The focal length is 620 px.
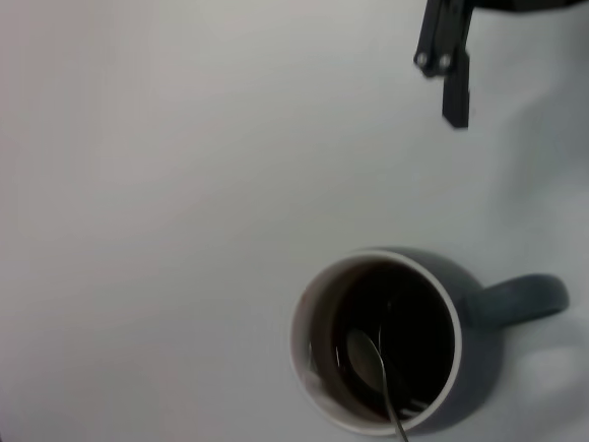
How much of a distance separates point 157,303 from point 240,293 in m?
0.066

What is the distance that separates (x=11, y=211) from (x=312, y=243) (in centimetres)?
26.9

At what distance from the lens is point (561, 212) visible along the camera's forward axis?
31.9 cm

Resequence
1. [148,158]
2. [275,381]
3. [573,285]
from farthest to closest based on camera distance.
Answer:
[148,158] → [275,381] → [573,285]

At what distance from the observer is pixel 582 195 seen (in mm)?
316

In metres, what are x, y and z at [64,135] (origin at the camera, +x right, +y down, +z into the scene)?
(-0.180, -0.067, 0.485)

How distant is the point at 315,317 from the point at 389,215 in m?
0.087

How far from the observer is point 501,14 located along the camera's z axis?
0.348 metres

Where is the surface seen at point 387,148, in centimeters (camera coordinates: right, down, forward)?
(5.5, -4.2, 36.6)

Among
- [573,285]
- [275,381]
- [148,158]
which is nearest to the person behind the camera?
[573,285]

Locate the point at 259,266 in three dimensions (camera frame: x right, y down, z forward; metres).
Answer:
(-0.022, 0.029, 0.392)

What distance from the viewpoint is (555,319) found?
0.313 m

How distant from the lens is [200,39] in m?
0.439

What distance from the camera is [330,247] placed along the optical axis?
37.3 cm

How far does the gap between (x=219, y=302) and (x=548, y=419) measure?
0.202 metres

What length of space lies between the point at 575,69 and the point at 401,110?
0.301ft

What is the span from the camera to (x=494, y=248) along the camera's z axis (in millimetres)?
331

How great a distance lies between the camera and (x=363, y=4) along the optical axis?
0.386 metres

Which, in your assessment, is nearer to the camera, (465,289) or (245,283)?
(465,289)

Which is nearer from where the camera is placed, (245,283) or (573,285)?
(573,285)

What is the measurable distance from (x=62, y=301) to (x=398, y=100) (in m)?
0.286

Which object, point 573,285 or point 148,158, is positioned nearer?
point 573,285

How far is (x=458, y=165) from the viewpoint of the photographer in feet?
1.135
